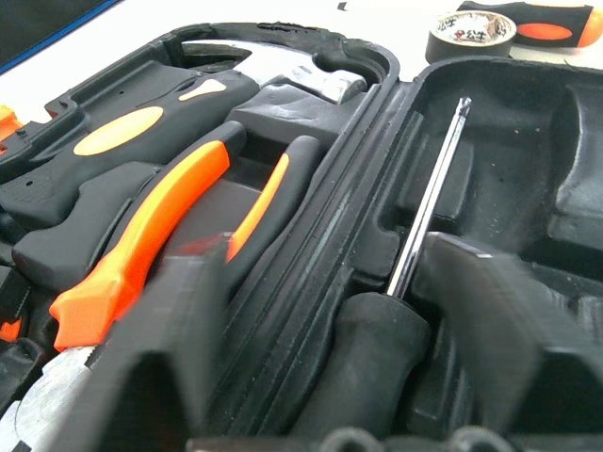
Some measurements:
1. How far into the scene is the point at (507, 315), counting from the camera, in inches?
About 2.7 in.
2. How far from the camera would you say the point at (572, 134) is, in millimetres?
About 143 mm.
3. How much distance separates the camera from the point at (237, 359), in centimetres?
About 8.7 cm.
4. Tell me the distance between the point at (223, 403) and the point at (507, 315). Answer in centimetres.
About 6.1 cm.
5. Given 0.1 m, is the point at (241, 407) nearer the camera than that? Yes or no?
Yes.
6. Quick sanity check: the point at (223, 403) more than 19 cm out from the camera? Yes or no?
No.
